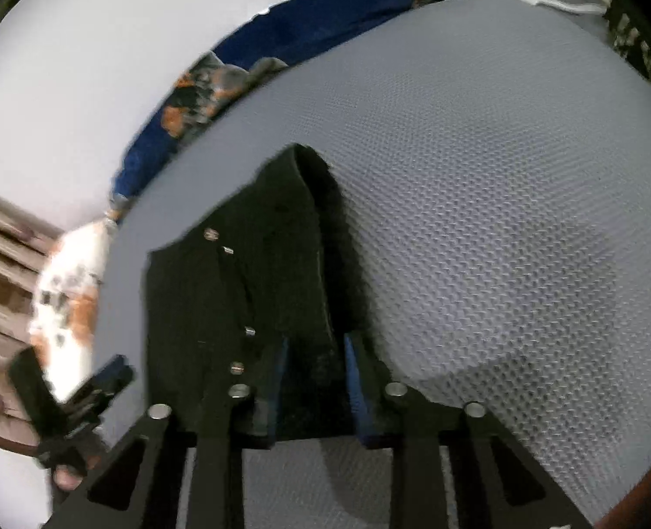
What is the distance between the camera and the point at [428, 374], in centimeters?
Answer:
13.2 cm
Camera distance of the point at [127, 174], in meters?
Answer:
0.513 m
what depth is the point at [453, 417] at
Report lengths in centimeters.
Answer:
6.6 cm
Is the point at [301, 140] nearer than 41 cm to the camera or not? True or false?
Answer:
true
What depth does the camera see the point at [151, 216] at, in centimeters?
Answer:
45.8 cm
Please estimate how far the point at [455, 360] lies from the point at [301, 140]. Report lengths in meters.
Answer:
0.255 m
